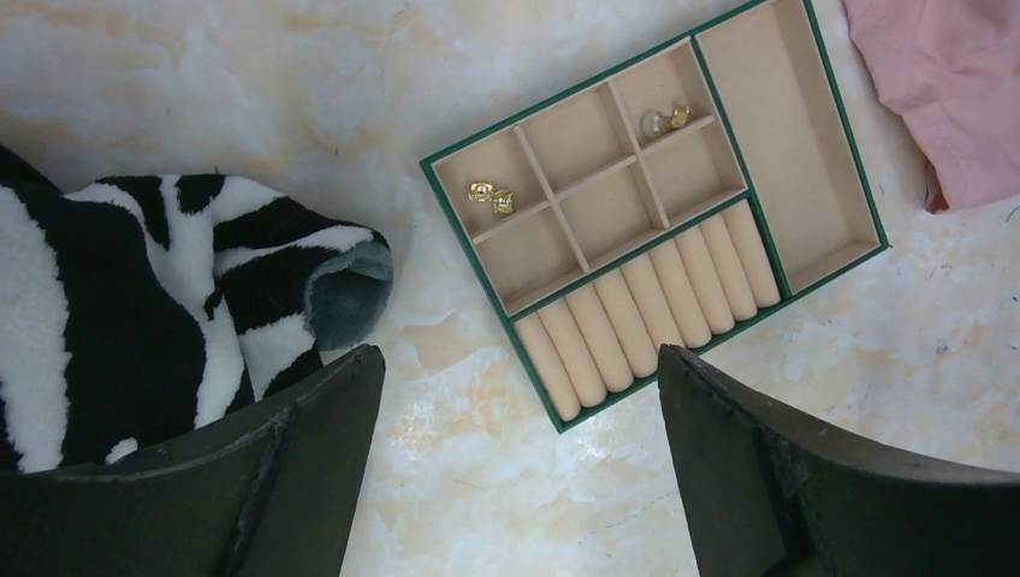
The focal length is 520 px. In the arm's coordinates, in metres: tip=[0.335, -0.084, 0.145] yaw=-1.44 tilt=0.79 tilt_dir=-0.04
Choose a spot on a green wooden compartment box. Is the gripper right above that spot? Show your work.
Green wooden compartment box: pixel (677, 227)
Where the gripper would land: (476, 301)
Gap right in the picture ~ 0.102 m
Gap up in the picture ~ 0.039 m
Picture right, in the arm's axes = (cos(yaw), sin(yaw)) = (cos(-1.44), sin(-1.44)) = (0.130, -0.991)
Picture up, in the arm's axes = (-sin(yaw), cos(yaw)) = (0.991, 0.130)
Move = gap right * picture right + gap up * picture up = 0.102 * (0.130, -0.991) + 0.039 * (0.991, 0.130) = (0.052, -0.096) m
Goal = tip + move = (0.335, -0.084) + (0.052, -0.096) = (0.387, -0.180) m
Distance to move = sqrt(0.052**2 + (-0.096)**2) = 0.109 m
Lined up (within 0.02 m)? 0.109 >= 0.02, so no
